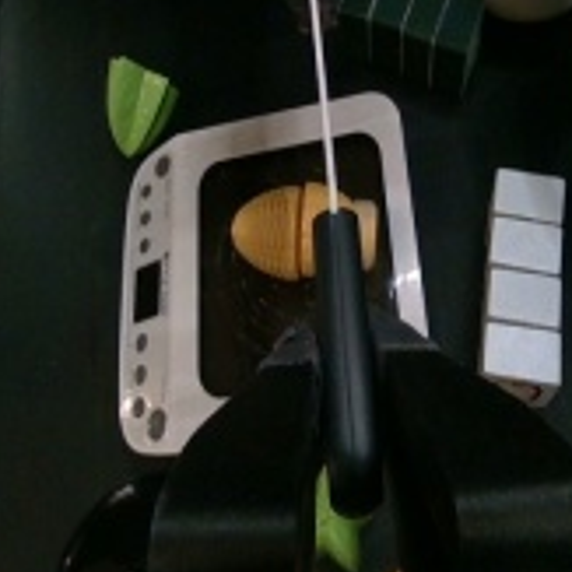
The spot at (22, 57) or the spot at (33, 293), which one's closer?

The spot at (33, 293).

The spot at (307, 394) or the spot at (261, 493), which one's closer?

The spot at (261, 493).

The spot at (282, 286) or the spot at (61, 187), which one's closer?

The spot at (282, 286).

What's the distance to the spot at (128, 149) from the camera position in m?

0.387 m.

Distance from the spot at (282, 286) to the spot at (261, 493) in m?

0.242 m.

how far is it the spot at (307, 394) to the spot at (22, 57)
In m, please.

0.445 m.

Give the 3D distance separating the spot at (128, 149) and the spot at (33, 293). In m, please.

0.097 m.

